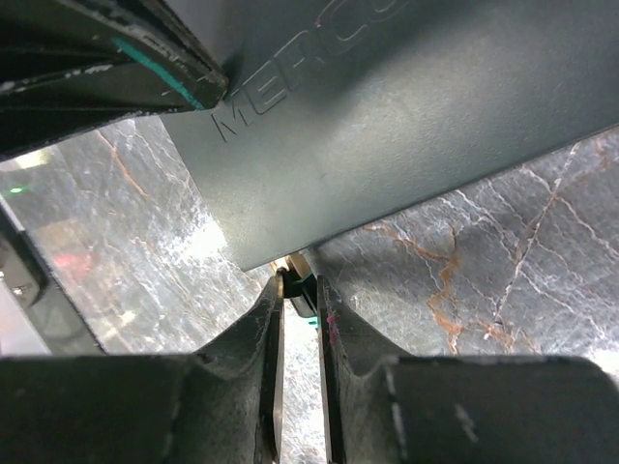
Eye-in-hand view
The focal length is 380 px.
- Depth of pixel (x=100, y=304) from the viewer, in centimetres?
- About 29.9 cm from the camera.
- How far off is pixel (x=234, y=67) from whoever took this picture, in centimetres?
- Roughly 11.6 cm from the viewpoint.
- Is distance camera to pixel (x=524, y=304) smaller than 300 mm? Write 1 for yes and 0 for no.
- 1
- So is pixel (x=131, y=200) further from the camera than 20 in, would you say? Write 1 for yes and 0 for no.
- 0
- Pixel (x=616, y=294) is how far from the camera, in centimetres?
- Its depth is about 10.5 cm.
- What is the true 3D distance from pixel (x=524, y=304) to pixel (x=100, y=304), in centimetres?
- Looks like 29.7 cm.
